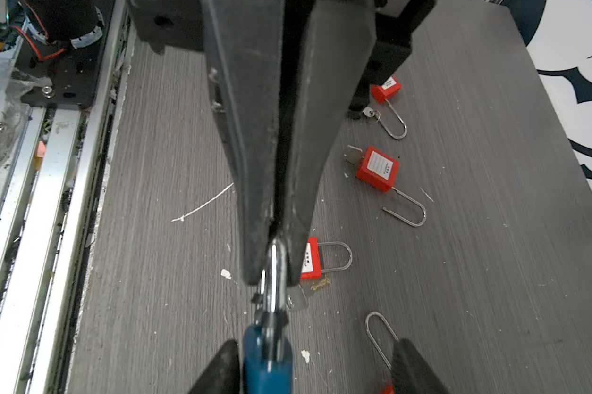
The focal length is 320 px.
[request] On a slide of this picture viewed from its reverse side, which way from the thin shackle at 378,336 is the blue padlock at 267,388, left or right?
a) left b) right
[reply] b
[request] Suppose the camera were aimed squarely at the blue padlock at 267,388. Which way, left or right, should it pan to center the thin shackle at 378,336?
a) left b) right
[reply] b
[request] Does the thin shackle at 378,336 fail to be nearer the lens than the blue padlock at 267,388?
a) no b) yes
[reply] b
